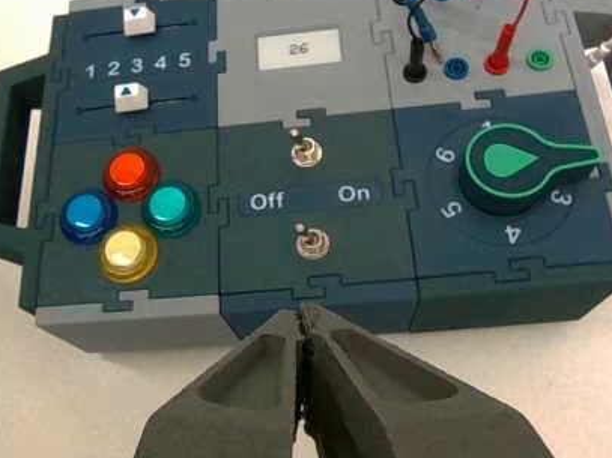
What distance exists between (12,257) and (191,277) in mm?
109

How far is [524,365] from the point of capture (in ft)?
1.276

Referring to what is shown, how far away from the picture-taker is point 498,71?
14.31 inches

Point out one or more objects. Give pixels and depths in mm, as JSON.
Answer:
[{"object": "display", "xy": [298, 48], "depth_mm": 383}, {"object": "top slider", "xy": [142, 20], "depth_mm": 387}]

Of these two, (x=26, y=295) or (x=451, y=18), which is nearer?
(x=26, y=295)

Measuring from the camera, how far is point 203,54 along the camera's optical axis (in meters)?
0.386

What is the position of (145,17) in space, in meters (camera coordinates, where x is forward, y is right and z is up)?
(0.387, -0.100, 0.132)

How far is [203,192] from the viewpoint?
0.351 m

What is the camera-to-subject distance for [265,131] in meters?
0.362

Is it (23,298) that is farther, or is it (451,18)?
(451,18)

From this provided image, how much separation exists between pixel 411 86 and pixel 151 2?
0.177 m

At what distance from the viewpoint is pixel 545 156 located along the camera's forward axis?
0.319m

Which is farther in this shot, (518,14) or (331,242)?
(518,14)

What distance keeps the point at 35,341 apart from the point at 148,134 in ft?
0.547

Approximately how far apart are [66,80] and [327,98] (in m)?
0.163

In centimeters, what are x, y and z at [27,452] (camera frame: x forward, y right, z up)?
(39.2, -17.5, -14.1)

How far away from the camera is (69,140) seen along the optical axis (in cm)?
37.0

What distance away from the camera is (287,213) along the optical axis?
343 millimetres
